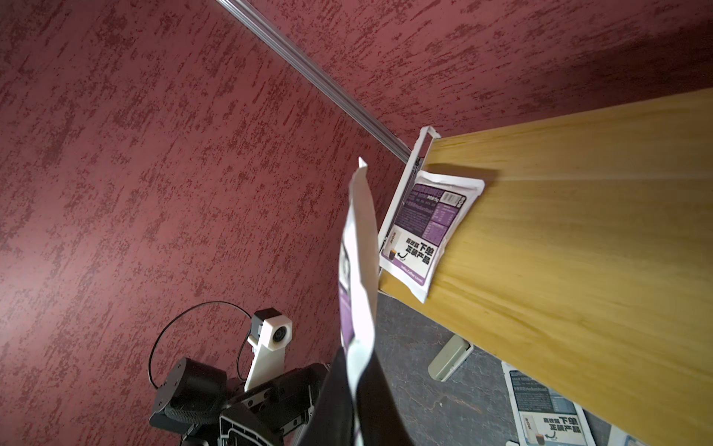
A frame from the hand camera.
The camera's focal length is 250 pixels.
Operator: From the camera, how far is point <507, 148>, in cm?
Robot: ~24.2 cm.
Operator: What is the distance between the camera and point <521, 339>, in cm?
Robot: ~17.4 cm.
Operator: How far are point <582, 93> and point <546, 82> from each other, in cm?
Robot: ~6.1 cm.
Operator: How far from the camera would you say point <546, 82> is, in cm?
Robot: ~44.3 cm.
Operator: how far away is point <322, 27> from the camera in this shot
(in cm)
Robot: ~55.4 cm.
